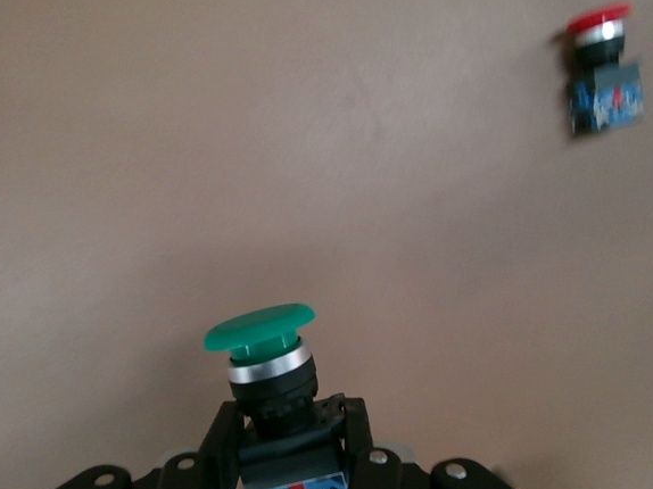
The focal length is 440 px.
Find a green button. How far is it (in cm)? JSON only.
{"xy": [256, 337], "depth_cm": 13.5}
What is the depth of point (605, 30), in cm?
28.7
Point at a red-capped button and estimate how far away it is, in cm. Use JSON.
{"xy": [616, 10], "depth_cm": 28.4}
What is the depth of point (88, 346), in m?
0.314
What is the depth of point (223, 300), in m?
0.318
